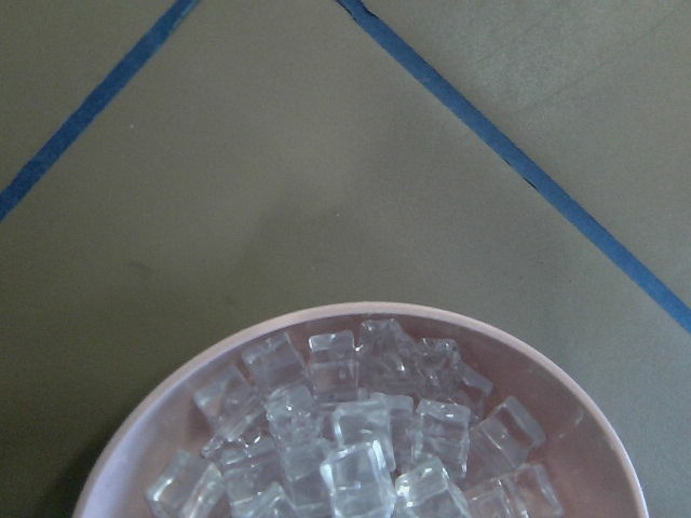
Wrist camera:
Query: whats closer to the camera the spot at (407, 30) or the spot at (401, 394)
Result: The spot at (401, 394).
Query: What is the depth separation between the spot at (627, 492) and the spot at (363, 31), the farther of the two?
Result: 8.2 centimetres.
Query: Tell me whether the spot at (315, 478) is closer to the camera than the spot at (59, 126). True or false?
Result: True.
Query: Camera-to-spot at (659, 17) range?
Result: 26.9 centimetres.
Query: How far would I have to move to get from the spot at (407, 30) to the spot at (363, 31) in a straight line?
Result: 2.3 centimetres.
